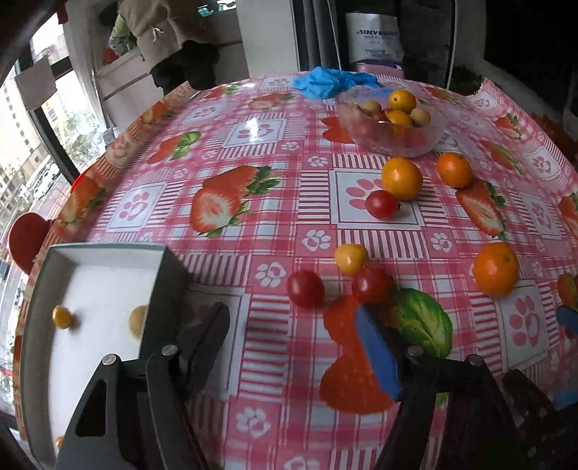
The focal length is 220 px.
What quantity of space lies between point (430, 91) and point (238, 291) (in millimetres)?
570

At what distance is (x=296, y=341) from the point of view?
0.12 m

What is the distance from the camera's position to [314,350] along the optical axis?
0.386ft

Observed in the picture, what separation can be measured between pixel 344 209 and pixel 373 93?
0.609ft

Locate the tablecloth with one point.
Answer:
[289, 181]

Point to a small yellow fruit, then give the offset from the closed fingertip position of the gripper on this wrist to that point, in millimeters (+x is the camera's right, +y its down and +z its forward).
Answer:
[350, 257], offset (36, -28, 0)

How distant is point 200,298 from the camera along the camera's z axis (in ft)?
0.47

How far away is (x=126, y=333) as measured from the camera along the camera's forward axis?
127 millimetres

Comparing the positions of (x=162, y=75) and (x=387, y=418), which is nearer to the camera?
(x=387, y=418)

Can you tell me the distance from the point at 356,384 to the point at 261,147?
0.24 metres

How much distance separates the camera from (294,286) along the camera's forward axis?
0.408 feet

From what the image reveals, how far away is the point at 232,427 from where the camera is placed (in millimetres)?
94

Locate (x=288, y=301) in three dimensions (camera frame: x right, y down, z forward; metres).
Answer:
(-0.002, 0.034, 0.136)

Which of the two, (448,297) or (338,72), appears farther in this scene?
(338,72)

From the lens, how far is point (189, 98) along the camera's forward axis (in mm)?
415

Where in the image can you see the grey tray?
[36,325]

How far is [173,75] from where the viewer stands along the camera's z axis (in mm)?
769

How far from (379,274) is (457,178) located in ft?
0.46

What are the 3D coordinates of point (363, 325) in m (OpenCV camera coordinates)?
(0.034, 0.038, 0.099)

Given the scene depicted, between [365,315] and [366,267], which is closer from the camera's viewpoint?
[365,315]
